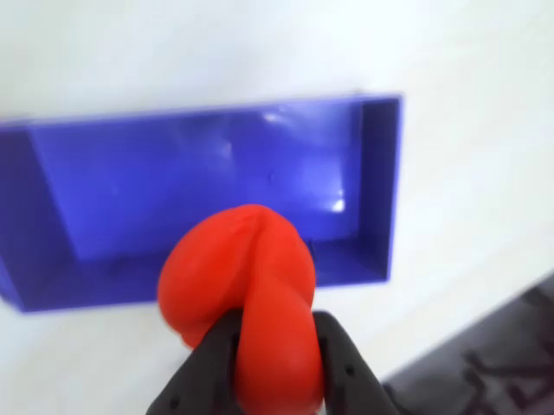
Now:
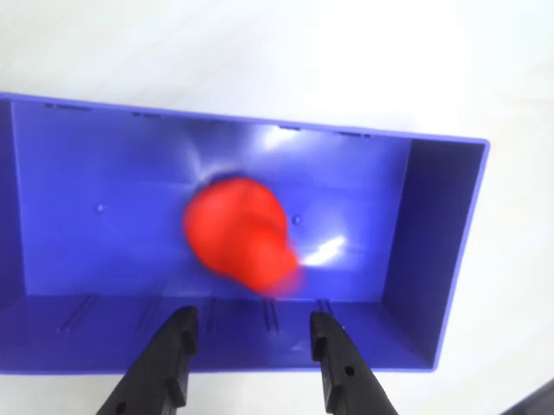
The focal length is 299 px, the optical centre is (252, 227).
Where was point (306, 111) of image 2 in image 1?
[284, 84]
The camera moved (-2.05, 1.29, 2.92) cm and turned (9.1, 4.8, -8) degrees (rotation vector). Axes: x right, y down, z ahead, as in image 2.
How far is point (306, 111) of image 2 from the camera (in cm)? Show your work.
Same point in image 1: (284, 84)
Lens distortion: small
Without the rotation = (284, 84) rotated by (-9.1, -4.8, 8) degrees = (273, 143)
Parallax in x = 273 - 306 = -33 px
Pixels from centre = 273 - 252 = 21 px
Depth = (focal length * move right - pixels from centre * move ahead) / parallax = (299 * (-2.05) - 21 * 2.92) / (-33) = (-612.95 - 61.32) / (-33) = -674.27 / (-33) = 20.4 cm
